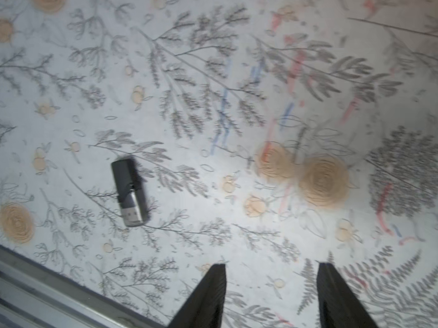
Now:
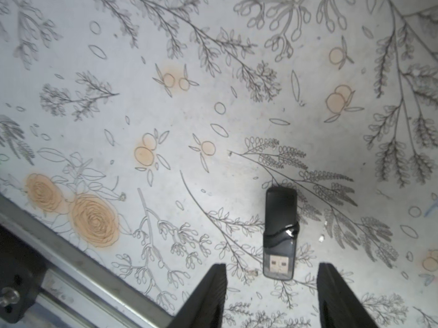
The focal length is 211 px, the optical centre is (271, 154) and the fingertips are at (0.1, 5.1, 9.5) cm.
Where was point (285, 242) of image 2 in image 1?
[129, 195]
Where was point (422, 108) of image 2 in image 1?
[182, 87]
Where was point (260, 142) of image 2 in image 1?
[103, 134]
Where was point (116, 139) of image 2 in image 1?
[20, 157]
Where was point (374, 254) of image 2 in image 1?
[193, 191]
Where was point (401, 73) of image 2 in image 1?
[164, 70]
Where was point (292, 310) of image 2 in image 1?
[160, 252]
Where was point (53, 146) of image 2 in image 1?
out of view
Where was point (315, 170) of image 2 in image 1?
[140, 142]
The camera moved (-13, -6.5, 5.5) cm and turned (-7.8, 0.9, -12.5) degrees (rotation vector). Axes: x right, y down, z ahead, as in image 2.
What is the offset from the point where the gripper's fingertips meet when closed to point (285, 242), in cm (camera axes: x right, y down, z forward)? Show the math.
Same point in image 1: (129, 195)
Lens distortion: small
Without the rotation = (129, 195) rotated by (7.8, -0.9, 12.5) degrees = (123, 134)
Disparity in x = 123 - 285 = -162 px
Pixels from centre = 123 - 271 = -148 px
Depth = (focal length · move right - pixels from centre · move ahead) / disparity = (211 · (-13) - (-148) · 5.5) / (-162) = (-2743 - (-814)) / (-162) = -1929 / (-162) = 11.9 cm
Right of the camera ≈ 0.8 cm
Down from the camera ≈ 4.6 cm
Offset = (right, down, depth) - fingertips = (0.8, 4.6, 11.9) - (0.1, 5.1, 9.5) = (0.7, -0.5, 2.4) cm
Would closing now pinch that exact spot? no
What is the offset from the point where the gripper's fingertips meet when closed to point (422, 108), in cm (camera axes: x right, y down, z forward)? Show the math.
Same point in image 1: (182, 87)
Lens distortion: small
Without the rotation = (182, 87) rotated by (7.8, -0.9, 12.5) degrees = (193, 34)
Disparity in x = 193 - 422 = -229 px
Pixels from centre = 193 - 271 = -78 px
Depth = (focal length · move right - pixels from centre · move ahead) / disparity = (211 · (-13) - (-78) · 5.5) / (-229) = (-2743 - (-429)) / (-229) = -2314 / (-229) = 10.1 cm
Right of the camera = (x - centre x) · depth / focal length = (422 - 271) · 10.1 / 211 = 7.2 cm
Down from the camera = (y - centre y) · depth / focal length = (108 - 154) · 10.1 / 211 = -2.2 cm
Offset = (right, down, depth) - fingertips = (7.2, -2.2, 10.1) - (0.1, 5.1, 9.5) = (7.1, -7.3, 0.6) cm
Would closing now pinch that exact spot? no
